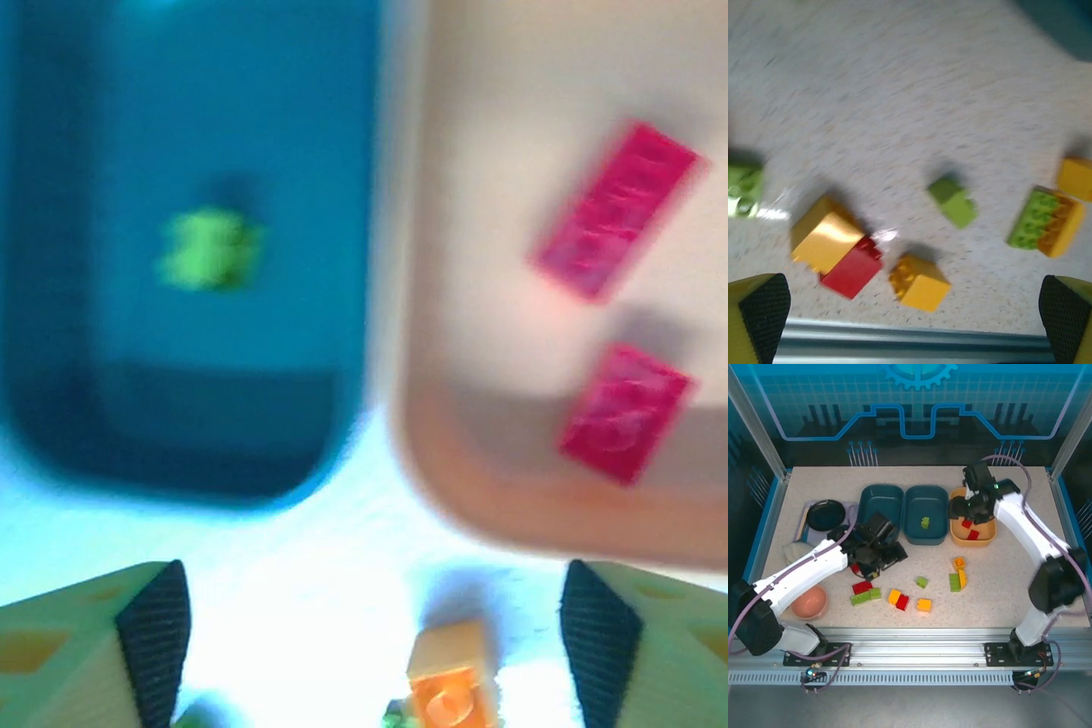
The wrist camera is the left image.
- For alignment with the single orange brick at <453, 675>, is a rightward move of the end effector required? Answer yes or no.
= Yes
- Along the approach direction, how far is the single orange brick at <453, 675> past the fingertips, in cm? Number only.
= 8.2
